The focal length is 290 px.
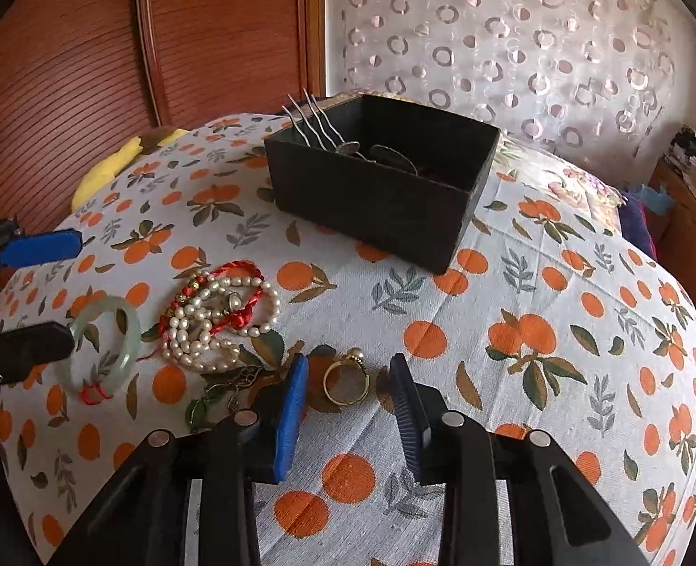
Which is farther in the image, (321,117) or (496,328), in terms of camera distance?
(321,117)

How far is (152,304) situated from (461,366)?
0.580 ft

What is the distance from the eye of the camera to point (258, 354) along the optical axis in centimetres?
13.2

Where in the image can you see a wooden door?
[112,64]

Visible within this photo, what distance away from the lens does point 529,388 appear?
11.7cm

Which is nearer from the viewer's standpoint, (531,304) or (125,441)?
(125,441)

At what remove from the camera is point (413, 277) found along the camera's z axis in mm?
162

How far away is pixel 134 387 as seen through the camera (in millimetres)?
116

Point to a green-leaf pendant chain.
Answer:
(216, 399)

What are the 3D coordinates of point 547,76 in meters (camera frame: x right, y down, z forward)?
(1.205, -1.267, 1.129)

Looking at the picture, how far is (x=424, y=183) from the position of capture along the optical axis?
126 millimetres

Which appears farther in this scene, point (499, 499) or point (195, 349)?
point (195, 349)

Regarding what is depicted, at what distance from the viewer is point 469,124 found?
19.4 centimetres

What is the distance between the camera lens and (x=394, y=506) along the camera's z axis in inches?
3.48

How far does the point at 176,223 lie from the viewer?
0.654ft

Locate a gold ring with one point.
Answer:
[345, 380]

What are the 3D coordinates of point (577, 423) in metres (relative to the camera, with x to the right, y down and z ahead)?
(0.116, 0.070, 0.101)

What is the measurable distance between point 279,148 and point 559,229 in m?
0.223

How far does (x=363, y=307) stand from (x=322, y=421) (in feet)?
0.201

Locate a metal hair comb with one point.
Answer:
(348,149)

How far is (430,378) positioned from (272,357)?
7.4 centimetres
